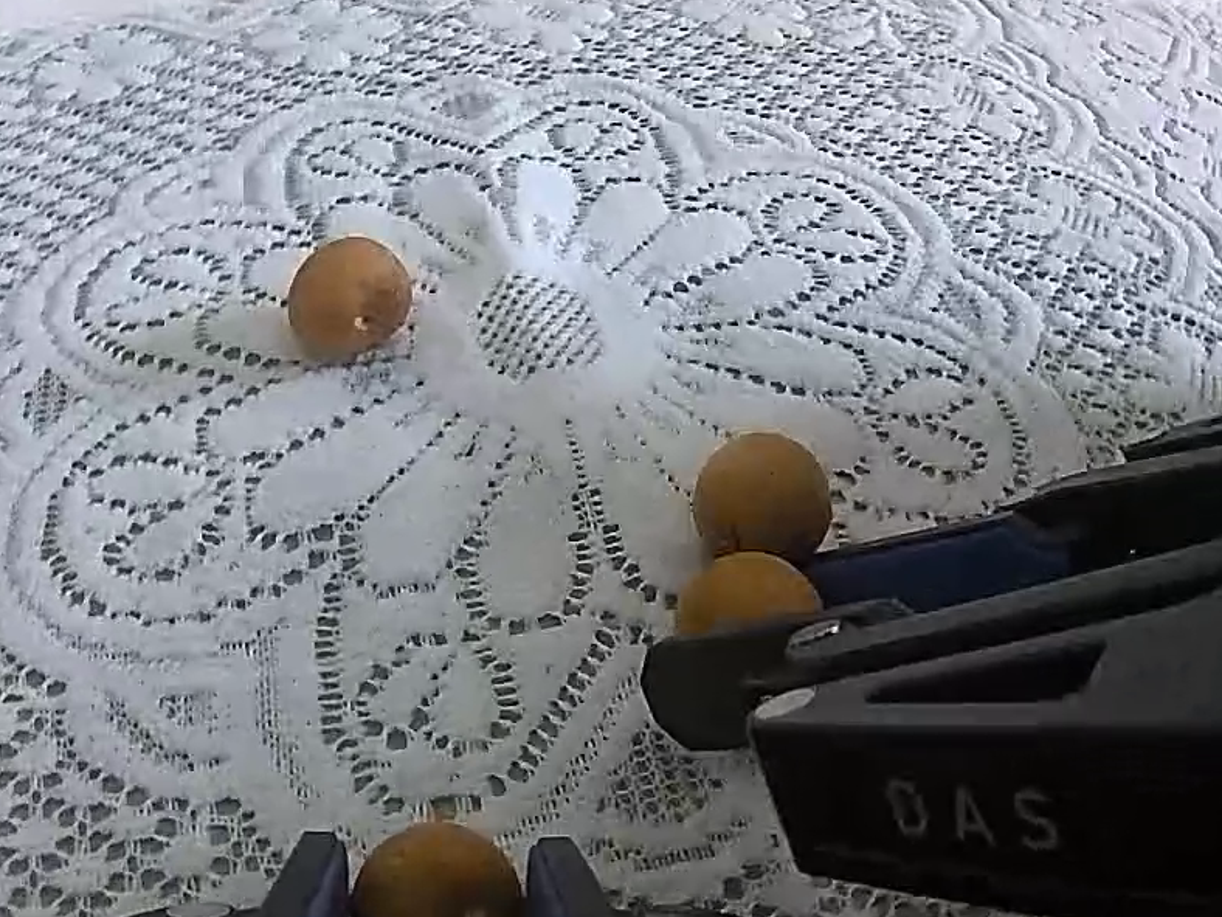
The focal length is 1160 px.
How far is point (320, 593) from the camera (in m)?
0.216
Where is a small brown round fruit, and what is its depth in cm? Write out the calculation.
Position in the image: (351, 295)
Opposite edges: (291, 325), (404, 268)
Size in pixels = √((404 - 291)² + (325 - 268)²) = 127 px
Real size ≈ 2.7 cm
Depth = focal length × real size / size in pixels = 1160 × 2.7 / 127 = 24.7 cm
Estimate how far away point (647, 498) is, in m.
0.227
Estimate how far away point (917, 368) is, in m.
0.253
